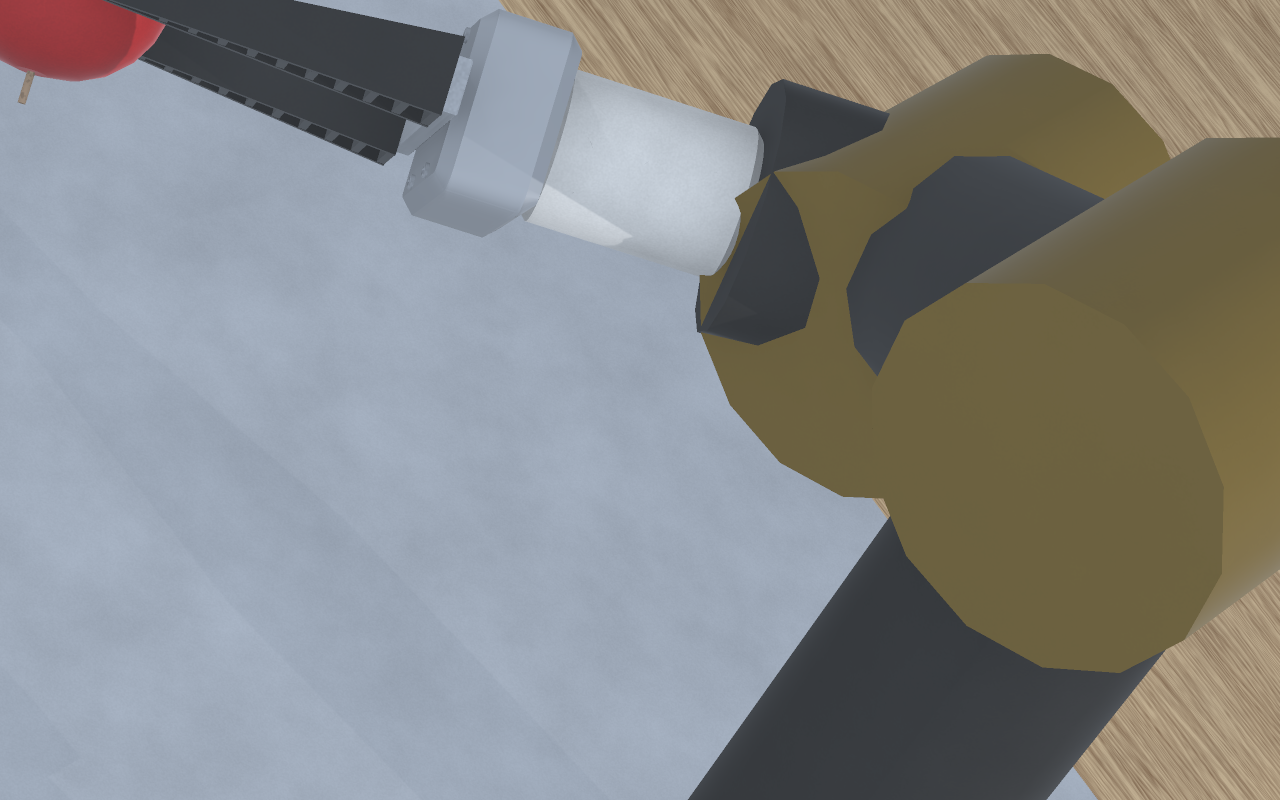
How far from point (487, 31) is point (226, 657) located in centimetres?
34.0

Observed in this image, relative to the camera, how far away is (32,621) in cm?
171.1

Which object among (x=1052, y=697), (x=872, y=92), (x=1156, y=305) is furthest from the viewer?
(x=872, y=92)

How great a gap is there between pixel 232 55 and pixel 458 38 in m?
0.121

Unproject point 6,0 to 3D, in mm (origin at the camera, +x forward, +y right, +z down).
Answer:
(1481, -192, -121)

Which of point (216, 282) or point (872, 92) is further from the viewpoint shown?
point (872, 92)

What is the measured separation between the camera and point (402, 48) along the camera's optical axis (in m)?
1.463

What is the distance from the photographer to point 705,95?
333.6cm

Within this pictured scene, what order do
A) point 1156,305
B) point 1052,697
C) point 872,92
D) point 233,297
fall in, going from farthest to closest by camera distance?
point 872,92, point 233,297, point 1052,697, point 1156,305

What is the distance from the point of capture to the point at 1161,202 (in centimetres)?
129.2

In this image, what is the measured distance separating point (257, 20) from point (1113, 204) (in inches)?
11.75

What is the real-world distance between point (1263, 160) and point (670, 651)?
1.902 feet

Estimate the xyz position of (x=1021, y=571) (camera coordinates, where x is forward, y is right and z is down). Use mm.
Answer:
(1282, 100, 45)

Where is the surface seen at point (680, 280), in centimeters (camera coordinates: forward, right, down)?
(197.6, 1.6, -4.8)

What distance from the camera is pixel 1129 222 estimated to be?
128.1cm

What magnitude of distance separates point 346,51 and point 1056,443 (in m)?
0.305

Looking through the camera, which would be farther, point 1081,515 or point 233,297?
point 233,297

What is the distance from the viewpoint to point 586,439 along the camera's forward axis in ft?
6.221

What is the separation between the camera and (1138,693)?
10.475 ft

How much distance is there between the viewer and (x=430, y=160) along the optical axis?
151.2 centimetres

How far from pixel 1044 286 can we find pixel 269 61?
328 mm

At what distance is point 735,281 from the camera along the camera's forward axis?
1.512 m
